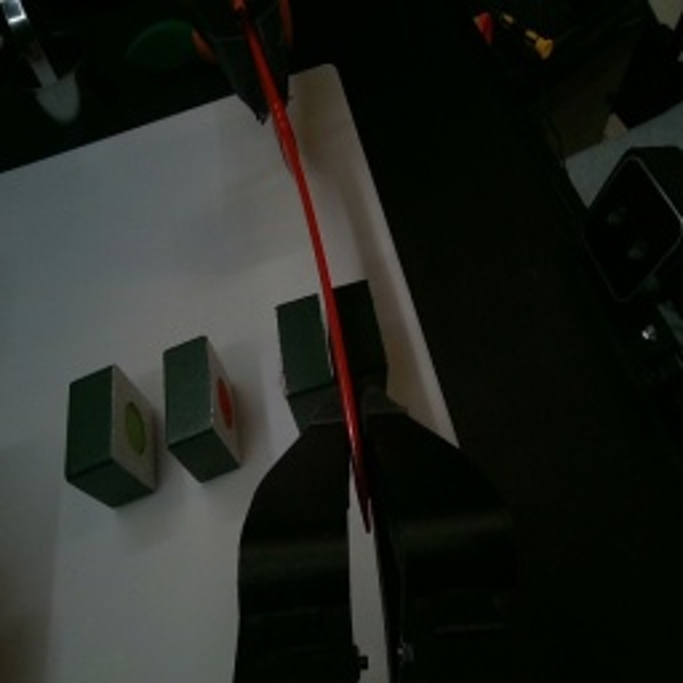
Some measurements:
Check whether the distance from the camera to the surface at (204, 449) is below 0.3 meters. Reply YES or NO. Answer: YES
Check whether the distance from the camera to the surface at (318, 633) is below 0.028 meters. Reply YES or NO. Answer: NO
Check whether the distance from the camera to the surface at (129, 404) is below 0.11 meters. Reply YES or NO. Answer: NO
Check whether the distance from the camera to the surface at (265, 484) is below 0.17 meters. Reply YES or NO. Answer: YES
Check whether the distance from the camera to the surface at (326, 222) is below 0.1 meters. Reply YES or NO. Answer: NO
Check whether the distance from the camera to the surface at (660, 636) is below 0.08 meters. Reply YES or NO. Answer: NO
